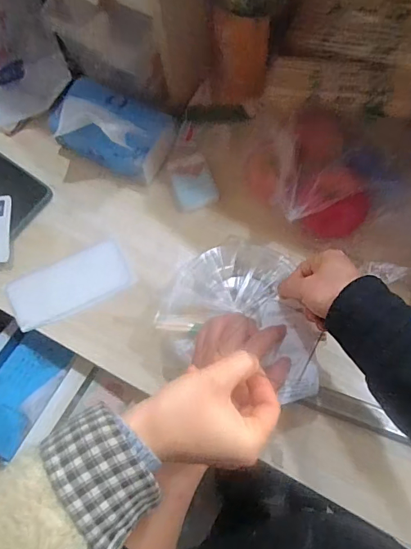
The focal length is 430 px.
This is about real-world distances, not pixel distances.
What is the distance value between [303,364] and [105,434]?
0.250 meters

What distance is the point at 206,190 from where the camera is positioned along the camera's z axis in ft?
2.061

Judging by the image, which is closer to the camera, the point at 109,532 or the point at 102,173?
the point at 109,532

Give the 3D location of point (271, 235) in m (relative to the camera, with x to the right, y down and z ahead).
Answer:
(0.093, -0.051, 0.596)

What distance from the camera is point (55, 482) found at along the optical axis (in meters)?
0.271

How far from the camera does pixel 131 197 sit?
644 millimetres

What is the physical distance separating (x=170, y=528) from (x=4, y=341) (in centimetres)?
40.9

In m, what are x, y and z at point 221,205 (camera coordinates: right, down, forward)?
(0.026, -0.093, 0.621)

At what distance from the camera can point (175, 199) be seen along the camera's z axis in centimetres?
63.3

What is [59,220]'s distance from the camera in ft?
2.102

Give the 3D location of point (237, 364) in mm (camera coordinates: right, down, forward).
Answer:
(25, 69, 321)

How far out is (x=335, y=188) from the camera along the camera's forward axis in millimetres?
524

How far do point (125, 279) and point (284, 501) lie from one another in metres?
0.359

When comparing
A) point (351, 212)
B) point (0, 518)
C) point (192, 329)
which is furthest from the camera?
point (351, 212)

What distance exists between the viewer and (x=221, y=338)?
17.58 inches

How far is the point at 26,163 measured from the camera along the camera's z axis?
67.2 centimetres

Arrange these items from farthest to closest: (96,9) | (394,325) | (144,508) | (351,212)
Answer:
(96,9) > (351,212) > (394,325) > (144,508)

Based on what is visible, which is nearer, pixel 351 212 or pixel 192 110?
pixel 351 212

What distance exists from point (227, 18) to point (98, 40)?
177 mm

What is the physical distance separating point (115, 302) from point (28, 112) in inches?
12.48

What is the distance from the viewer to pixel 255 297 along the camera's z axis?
493 mm

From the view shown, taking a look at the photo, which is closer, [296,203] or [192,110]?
[296,203]

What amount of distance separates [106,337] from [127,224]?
0.533ft
